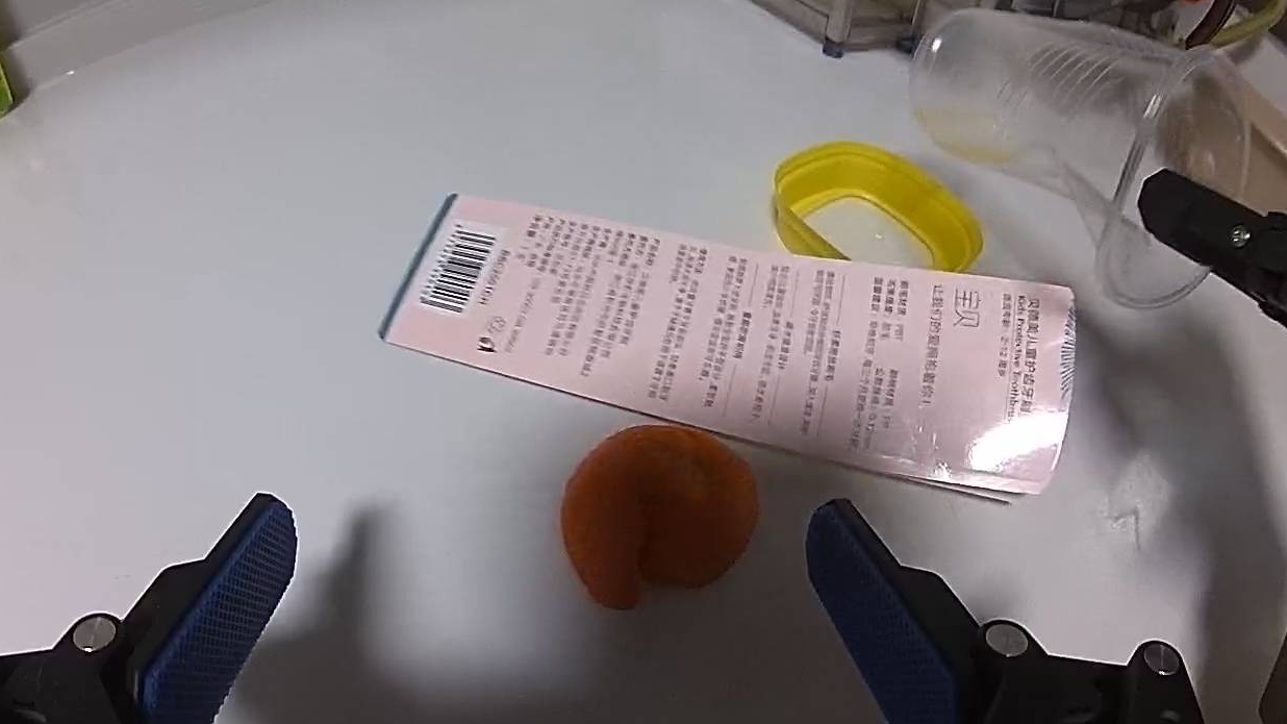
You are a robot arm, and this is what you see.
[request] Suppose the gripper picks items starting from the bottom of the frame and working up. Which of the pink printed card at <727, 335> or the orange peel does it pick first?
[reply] the orange peel
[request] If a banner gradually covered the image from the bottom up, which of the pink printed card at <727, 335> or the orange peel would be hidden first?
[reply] the orange peel
